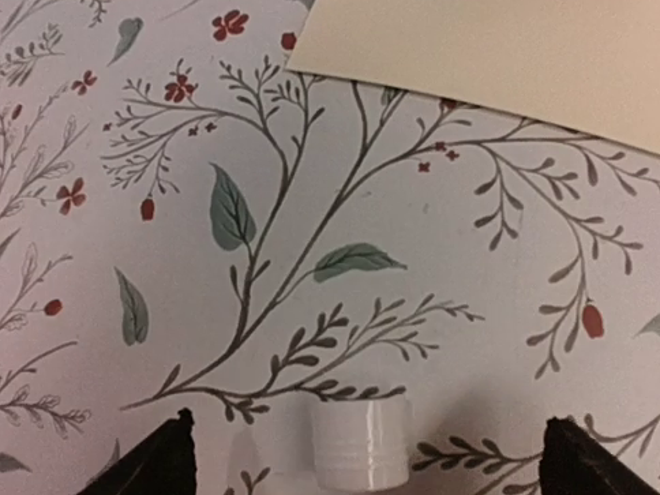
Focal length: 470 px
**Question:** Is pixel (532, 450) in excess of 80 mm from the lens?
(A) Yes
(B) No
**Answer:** (A)

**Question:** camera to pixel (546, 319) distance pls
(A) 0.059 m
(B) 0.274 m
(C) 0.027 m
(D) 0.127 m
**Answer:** (D)

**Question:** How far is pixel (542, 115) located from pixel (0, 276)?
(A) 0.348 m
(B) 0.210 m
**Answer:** (B)

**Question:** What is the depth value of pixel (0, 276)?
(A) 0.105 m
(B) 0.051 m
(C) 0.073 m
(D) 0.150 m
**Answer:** (D)

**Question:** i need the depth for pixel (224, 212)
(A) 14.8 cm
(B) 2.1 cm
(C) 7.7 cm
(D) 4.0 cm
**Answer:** (A)

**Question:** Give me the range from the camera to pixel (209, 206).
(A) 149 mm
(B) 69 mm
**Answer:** (A)

